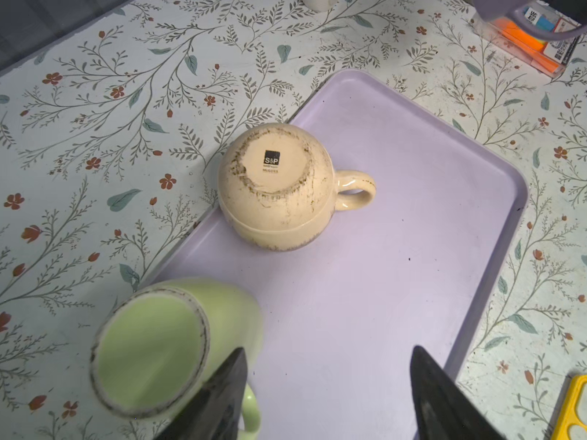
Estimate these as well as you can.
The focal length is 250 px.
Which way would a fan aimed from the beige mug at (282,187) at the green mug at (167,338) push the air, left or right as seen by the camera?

left

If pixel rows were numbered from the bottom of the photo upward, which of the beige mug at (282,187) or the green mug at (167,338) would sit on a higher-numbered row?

the beige mug

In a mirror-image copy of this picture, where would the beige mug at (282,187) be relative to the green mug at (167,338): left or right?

left

